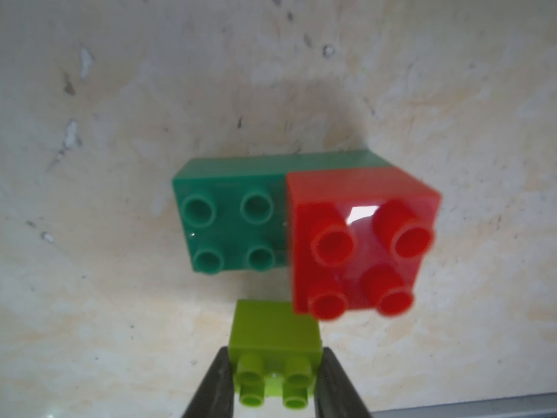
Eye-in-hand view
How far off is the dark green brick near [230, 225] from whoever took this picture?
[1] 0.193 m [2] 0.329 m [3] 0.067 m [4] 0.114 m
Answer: [3]
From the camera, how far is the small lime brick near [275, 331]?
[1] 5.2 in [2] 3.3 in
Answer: [2]
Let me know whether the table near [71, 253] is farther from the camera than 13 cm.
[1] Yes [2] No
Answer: [2]
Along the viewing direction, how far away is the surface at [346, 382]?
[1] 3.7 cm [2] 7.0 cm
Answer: [2]
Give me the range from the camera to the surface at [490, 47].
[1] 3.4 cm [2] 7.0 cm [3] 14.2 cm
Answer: [2]
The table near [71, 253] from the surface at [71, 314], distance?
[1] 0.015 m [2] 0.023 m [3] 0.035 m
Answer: [3]
